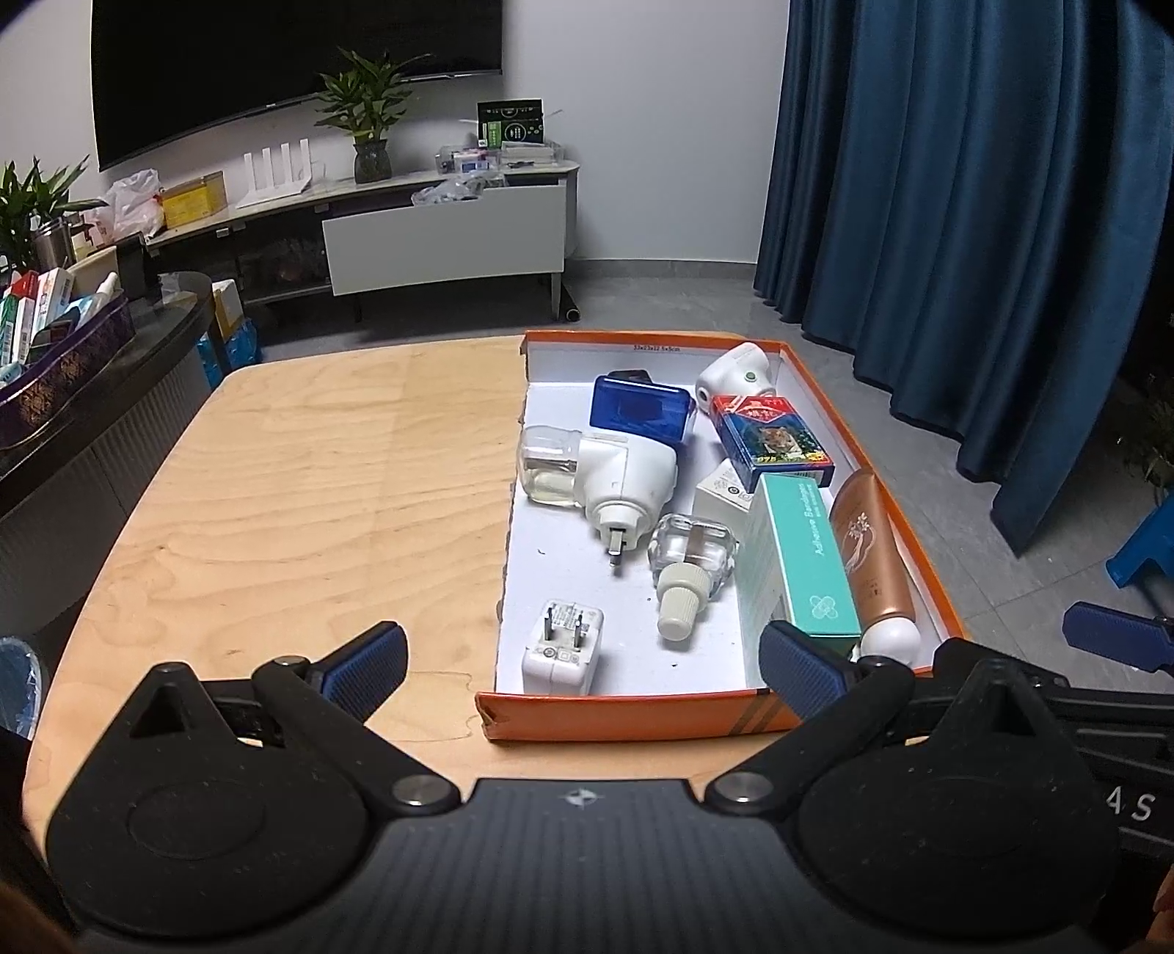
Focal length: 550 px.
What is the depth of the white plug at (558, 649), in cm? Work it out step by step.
Real span ≈ 3.0 cm
Edge pixels: (528, 644), (598, 656)
Span in pixels = sqrt((598 - 528)^2 + (656 - 644)^2) = 71 px
Depth = focal length * real span / span in pixels = 550 * 3.0 / 71 = 23.2 cm
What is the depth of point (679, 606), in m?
0.269
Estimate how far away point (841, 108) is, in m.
1.152
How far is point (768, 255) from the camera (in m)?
1.666
